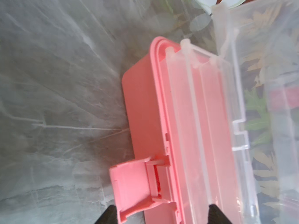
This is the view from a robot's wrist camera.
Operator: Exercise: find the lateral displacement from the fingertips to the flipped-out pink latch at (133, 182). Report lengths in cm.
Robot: 2.8 cm to the left, roughly.
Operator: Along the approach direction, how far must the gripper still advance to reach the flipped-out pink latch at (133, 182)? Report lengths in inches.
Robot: Something like 1.9 in.
